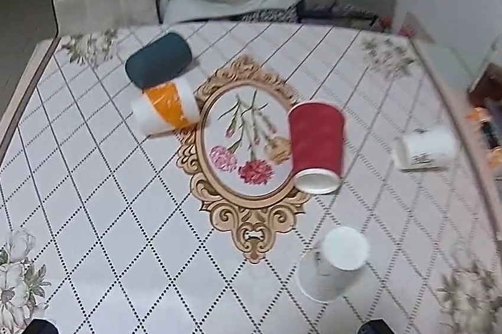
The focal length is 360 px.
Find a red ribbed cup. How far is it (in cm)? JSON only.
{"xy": [316, 153], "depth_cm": 45.9}
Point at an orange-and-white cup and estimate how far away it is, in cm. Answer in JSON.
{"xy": [165, 106], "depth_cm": 50.5}
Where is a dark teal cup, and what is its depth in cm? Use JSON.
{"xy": [158, 59], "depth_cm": 57.6}
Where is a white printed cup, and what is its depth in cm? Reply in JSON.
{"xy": [426, 149], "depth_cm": 47.9}
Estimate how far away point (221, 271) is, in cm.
45.0
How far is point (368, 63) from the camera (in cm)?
66.1
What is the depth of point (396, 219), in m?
0.482
